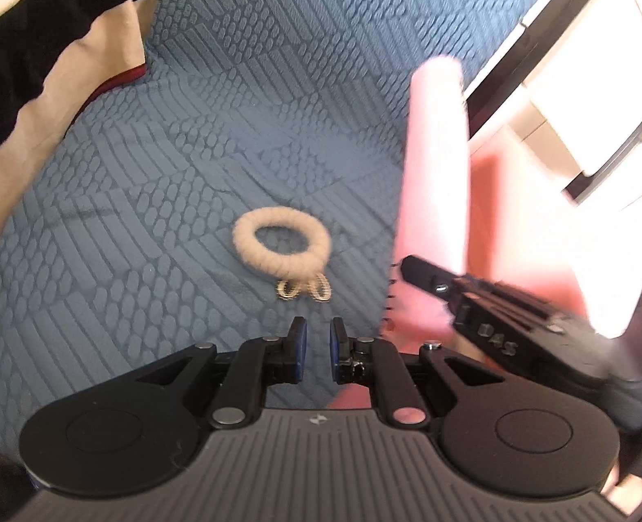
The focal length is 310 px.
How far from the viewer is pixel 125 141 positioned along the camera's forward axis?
17.5cm

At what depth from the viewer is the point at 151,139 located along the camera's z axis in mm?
188

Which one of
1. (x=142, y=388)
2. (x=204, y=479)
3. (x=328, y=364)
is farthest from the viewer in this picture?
(x=328, y=364)

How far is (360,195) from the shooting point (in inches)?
10.76

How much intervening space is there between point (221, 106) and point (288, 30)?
10.4 cm

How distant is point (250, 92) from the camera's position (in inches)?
10.48

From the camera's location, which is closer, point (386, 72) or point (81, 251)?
point (81, 251)

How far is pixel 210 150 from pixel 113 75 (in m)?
0.126

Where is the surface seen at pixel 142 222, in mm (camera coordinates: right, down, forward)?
(-110, -23, 162)

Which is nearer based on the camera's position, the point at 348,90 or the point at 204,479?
the point at 204,479

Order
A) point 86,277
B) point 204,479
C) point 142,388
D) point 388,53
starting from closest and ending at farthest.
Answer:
point 204,479, point 142,388, point 86,277, point 388,53

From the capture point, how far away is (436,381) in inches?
2.98

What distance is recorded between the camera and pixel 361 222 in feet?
0.844

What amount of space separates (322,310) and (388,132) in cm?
23.1

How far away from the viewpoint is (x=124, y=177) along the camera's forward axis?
0.166m

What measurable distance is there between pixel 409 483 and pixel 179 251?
16.8cm

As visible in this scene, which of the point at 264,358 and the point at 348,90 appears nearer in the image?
the point at 264,358

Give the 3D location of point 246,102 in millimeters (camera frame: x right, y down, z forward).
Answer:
(-73, -152, 257)

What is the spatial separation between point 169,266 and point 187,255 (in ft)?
0.044

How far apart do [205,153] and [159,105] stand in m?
0.069

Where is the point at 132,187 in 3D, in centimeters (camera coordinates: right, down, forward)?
(-12.3, -4.7, 16.7)

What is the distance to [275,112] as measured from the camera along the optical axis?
27.2cm

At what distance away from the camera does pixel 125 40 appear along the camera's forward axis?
16.2 centimetres
